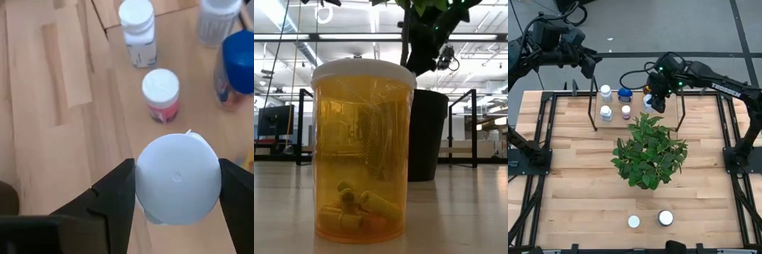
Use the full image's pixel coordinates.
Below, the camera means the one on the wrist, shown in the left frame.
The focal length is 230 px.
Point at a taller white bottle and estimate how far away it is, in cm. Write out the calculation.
Location: (138, 32)
Endpoints: (123, 34), (154, 32)
Size in pixels = sqrt((154 - 123)**2 + (34 - 32)**2) = 31 px
Physical size ~ 3.7 cm
Depth = focal length * physical size / size in pixels = 230 * 3.7 / 31 = 27.5 cm
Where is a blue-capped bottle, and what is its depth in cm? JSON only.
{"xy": [240, 67], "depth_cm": 22.2}
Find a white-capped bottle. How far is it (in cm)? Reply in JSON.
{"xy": [178, 178], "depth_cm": 10.2}
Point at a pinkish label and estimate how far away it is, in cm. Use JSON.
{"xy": [164, 113], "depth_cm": 26.3}
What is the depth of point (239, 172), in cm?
8.9
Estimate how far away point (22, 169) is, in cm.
35.0
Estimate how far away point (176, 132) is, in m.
0.300
